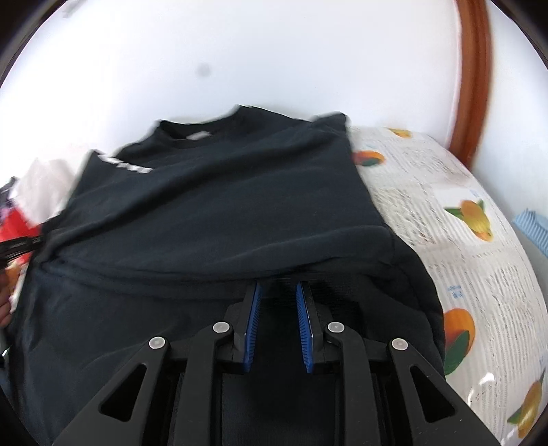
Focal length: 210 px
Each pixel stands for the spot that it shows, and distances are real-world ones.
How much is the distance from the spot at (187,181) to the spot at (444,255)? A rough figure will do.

0.25 metres

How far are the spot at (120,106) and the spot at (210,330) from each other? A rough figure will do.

0.47 metres

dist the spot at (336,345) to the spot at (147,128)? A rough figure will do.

0.47 metres

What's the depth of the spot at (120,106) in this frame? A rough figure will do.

0.29 metres

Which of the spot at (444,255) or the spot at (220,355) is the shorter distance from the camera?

The spot at (220,355)

